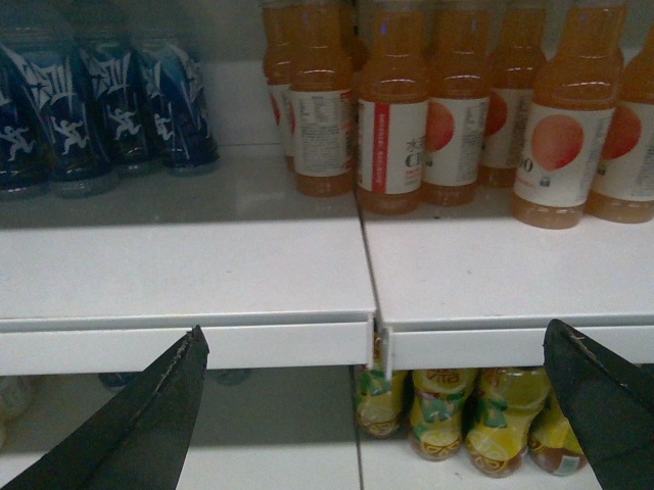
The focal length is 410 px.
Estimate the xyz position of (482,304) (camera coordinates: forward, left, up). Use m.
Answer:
(0.283, -0.101, -0.035)

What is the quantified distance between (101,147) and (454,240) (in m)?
0.38

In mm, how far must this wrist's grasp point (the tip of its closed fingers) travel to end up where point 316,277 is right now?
206

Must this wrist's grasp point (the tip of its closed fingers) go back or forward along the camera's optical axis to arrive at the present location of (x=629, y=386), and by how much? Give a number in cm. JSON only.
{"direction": "back", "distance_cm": 2.5}

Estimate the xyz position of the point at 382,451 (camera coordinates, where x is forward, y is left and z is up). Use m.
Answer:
(0.496, -0.057, -0.240)

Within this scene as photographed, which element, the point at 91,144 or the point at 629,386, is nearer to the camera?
the point at 629,386

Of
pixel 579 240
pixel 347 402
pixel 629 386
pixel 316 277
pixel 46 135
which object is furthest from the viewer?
pixel 347 402

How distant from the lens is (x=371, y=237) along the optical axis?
0.36 meters

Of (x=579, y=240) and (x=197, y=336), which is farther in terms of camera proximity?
(x=579, y=240)

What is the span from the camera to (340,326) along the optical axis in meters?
0.27

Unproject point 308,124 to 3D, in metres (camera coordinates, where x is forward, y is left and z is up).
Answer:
(0.392, 0.026, 0.125)

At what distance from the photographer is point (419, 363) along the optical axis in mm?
279

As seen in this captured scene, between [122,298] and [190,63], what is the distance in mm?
285

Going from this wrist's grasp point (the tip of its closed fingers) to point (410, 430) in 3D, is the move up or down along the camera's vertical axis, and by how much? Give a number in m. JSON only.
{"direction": "down", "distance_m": 0.188}

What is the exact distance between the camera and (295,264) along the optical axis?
1.052ft

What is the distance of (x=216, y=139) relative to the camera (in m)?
0.54

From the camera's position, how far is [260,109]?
521mm

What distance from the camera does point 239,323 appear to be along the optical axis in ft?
0.89

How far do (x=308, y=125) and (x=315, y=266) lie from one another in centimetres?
15.4

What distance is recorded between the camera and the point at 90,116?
0.43 metres

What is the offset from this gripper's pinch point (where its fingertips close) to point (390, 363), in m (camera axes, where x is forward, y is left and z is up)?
(0.170, -0.028, -0.050)

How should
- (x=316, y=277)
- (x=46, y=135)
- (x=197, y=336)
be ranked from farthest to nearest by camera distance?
(x=46, y=135)
(x=316, y=277)
(x=197, y=336)

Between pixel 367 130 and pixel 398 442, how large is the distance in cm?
37.4

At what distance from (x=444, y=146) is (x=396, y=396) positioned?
11.30 inches

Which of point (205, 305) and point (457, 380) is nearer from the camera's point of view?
point (205, 305)

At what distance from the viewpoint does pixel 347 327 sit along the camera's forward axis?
26.7 cm

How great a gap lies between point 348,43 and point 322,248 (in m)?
0.20
